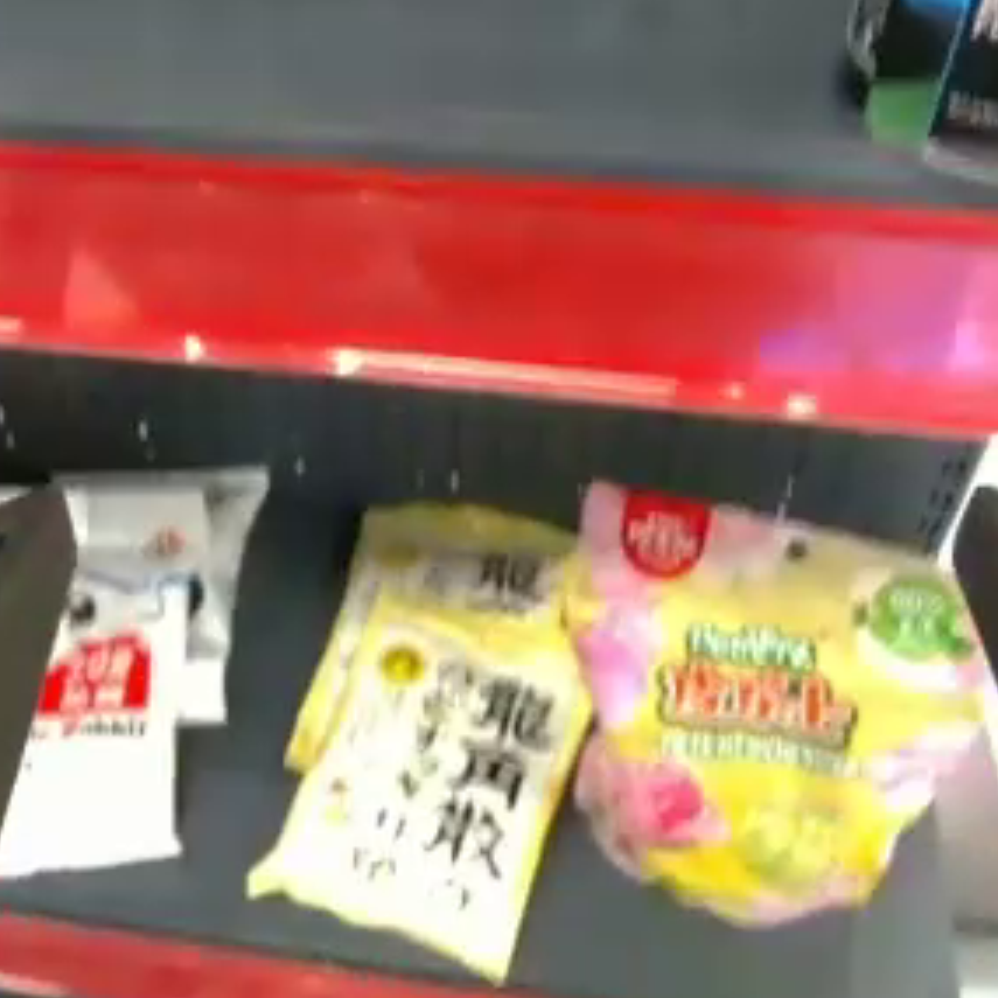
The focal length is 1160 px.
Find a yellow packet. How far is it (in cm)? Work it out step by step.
Pixel: (428, 796)
Opposite edges: (327, 736), (552, 814)
Size in the image = √((552 − 327)² + (814 − 736)²) = 238 px
Real size ≈ 12.2 cm
Depth = focal length × real size / size in the image = 1160 × 12.2 / 238 = 59.5 cm
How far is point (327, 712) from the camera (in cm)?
63.0
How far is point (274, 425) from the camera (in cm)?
70.9
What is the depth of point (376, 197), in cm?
21.3
